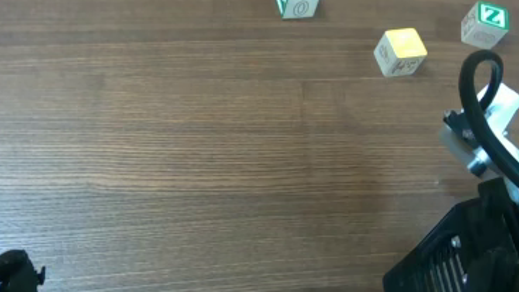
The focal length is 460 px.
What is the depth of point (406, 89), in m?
0.408
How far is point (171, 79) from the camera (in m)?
0.378
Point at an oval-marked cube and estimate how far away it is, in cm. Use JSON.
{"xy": [485, 24], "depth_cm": 42.4}
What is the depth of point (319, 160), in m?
0.360
